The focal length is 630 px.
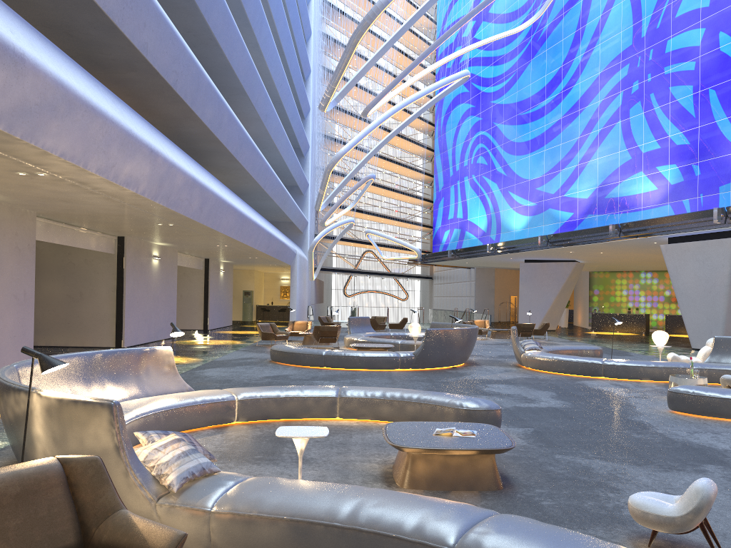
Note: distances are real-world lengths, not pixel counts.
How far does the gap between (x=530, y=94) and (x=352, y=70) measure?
22313mm

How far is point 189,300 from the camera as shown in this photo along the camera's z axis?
30272 mm

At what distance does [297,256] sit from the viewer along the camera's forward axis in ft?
117

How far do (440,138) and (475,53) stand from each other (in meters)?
6.49

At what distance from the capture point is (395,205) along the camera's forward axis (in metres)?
58.0

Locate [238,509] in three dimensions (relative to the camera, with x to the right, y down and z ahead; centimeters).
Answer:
(-77, 131, 387)

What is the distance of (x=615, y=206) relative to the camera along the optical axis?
2694 cm

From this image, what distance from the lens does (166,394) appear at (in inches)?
315

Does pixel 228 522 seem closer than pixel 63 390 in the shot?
Yes

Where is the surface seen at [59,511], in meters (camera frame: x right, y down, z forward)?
(-1.59, 1.13, 3.30)

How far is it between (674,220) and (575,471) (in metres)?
18.3

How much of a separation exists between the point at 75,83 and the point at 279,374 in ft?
23.7

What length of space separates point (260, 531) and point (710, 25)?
2512cm

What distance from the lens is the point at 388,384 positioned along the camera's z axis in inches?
480

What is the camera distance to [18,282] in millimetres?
13366

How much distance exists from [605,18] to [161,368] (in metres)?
27.1

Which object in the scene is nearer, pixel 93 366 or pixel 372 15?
pixel 93 366

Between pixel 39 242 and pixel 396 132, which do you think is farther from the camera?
pixel 396 132

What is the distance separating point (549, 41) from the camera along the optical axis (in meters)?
31.9

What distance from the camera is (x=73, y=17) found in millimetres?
11636

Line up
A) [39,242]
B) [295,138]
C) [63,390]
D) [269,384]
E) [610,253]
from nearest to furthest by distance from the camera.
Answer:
[63,390], [269,384], [39,242], [610,253], [295,138]

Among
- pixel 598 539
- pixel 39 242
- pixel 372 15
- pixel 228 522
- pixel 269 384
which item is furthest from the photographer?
pixel 39 242

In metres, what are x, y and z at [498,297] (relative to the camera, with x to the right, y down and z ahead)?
(10.60, 0.18, 50.40)
